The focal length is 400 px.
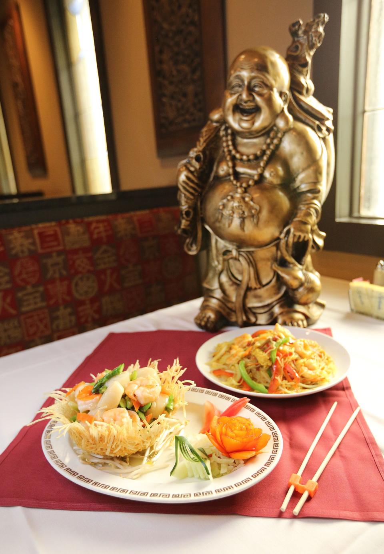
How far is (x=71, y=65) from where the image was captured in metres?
3.08

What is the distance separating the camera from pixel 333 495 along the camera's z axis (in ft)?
1.61

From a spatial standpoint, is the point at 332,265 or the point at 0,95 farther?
the point at 0,95

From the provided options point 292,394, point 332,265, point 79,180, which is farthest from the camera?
point 79,180

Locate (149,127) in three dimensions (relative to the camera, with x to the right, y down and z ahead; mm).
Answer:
(-231, -809, 2184)

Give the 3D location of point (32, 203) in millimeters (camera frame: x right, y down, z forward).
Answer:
(-605, -277, 1524)

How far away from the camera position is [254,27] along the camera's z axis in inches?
58.3

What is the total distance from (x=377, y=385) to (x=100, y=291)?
1.12m

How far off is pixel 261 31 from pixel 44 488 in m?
1.56

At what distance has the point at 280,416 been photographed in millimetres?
676

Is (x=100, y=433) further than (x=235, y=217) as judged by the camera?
No

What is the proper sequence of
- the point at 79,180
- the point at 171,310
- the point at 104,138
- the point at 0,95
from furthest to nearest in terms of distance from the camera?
1. the point at 0,95
2. the point at 79,180
3. the point at 104,138
4. the point at 171,310

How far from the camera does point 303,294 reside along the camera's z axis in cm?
99

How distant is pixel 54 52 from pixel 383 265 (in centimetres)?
314

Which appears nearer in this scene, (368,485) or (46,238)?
(368,485)

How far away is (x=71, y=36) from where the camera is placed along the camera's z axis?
301 centimetres

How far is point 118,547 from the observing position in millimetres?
448

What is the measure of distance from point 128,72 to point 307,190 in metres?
1.68

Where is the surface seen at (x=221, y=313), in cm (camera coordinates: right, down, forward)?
(8, 10, 108)

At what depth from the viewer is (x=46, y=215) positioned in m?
1.58

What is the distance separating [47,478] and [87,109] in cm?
294

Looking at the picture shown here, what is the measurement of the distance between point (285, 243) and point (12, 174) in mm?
5099

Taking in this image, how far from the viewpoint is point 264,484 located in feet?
1.69
